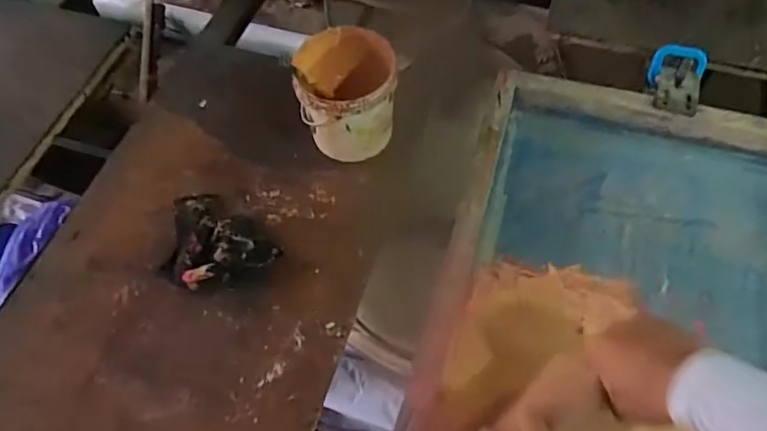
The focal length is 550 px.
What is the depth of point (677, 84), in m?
0.724
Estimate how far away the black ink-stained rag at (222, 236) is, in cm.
65.5
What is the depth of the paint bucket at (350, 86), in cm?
70.4
